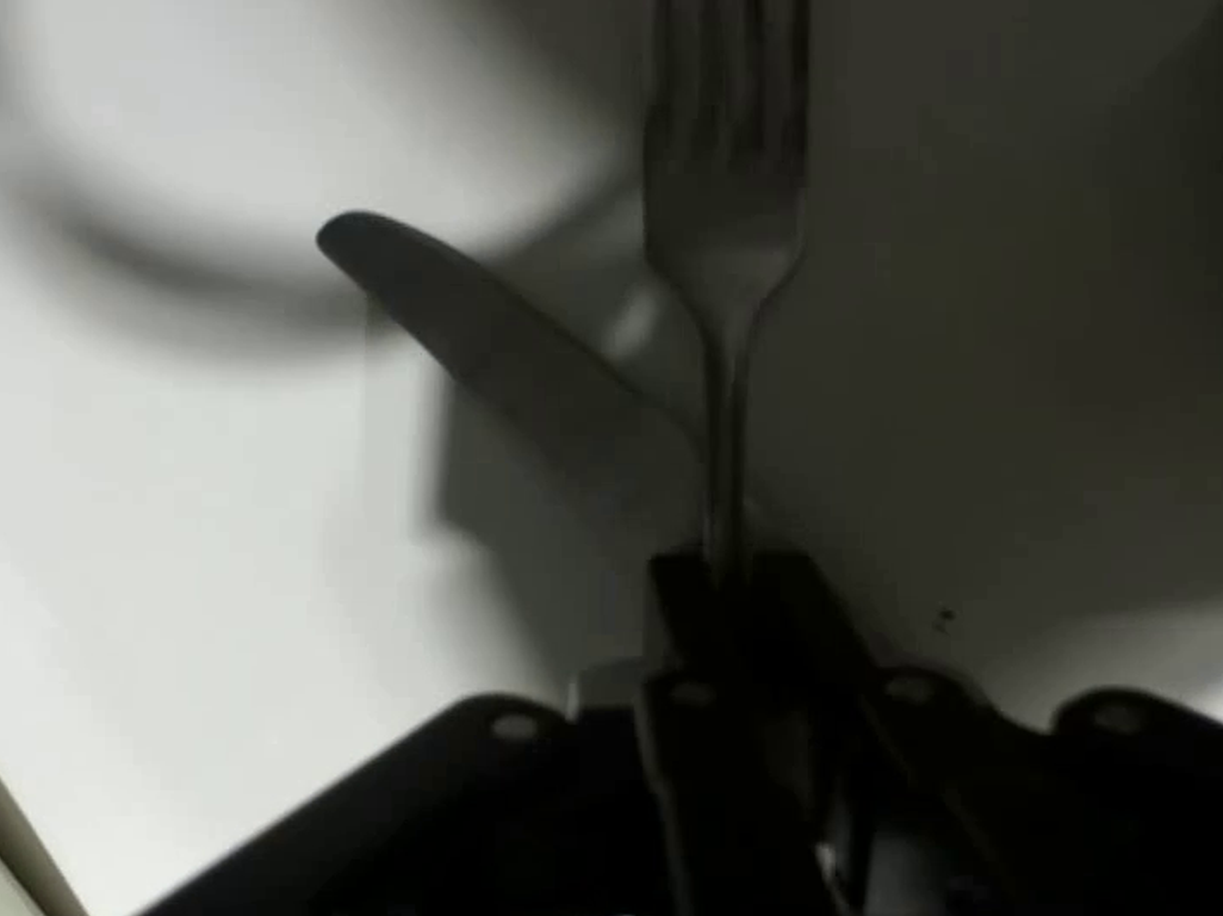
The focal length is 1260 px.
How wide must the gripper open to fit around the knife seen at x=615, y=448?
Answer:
roughly 1.6 cm
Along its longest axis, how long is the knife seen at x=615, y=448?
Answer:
roughly 6.6 cm
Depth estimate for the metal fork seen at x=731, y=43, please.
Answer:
roughly 17.1 cm
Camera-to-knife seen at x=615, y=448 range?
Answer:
roughly 18.3 cm
